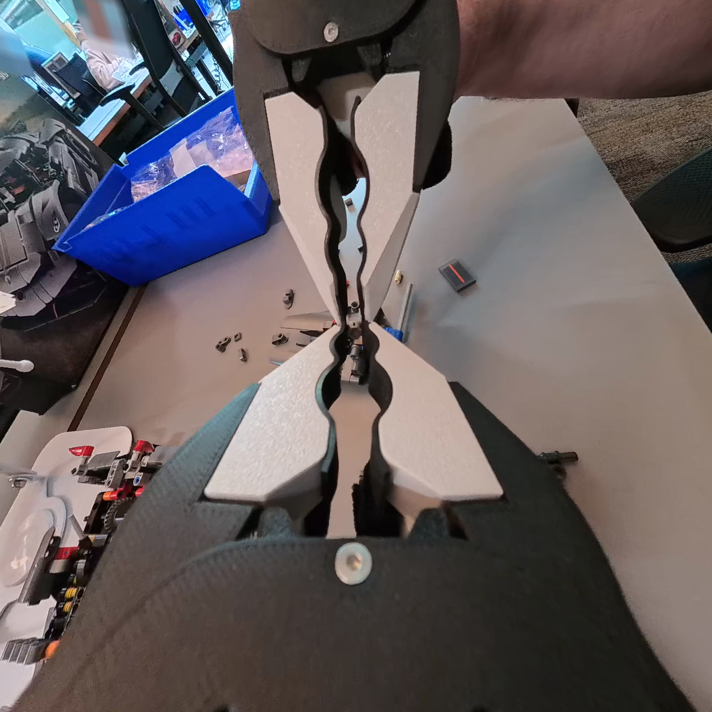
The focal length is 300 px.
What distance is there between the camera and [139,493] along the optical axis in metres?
0.24

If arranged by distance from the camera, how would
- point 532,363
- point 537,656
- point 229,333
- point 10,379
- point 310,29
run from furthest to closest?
point 10,379
point 229,333
point 532,363
point 310,29
point 537,656

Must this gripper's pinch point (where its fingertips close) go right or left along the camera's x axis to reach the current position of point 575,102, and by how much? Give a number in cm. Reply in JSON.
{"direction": "right", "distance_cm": 45.4}

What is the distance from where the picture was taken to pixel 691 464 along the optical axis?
0.468 feet

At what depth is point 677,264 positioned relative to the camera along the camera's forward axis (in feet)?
0.92

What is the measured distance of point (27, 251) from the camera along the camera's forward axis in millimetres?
388

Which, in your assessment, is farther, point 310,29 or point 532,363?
point 532,363

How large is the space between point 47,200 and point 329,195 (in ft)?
1.70

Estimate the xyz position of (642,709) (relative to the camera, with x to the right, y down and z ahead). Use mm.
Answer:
(35, 43, 36)

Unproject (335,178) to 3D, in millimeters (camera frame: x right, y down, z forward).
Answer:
(-11, -89, 150)

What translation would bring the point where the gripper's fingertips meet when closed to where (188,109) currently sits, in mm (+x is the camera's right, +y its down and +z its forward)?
(-1042, -1514, 1703)

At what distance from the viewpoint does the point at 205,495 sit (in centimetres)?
6.3

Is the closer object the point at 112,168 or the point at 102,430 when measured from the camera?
the point at 102,430

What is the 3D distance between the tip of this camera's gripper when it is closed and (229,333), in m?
0.23

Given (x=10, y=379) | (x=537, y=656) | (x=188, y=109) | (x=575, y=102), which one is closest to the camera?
(x=537, y=656)

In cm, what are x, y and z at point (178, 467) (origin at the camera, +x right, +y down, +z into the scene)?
(-4.1, 2.6, 6.9)

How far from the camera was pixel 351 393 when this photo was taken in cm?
23.5

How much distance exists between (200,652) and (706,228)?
390mm

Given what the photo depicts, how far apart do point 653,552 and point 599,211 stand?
0.22 meters

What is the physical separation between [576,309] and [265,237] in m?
0.36

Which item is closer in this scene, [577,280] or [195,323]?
[577,280]

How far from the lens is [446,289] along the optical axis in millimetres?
245

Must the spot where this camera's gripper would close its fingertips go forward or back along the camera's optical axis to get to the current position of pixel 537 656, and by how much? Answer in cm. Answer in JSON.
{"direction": "back", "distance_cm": 11.2}

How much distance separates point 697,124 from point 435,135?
1692mm

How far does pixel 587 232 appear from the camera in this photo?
0.22 meters

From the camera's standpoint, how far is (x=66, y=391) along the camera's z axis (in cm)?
40.7

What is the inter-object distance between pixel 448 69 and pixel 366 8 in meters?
0.04
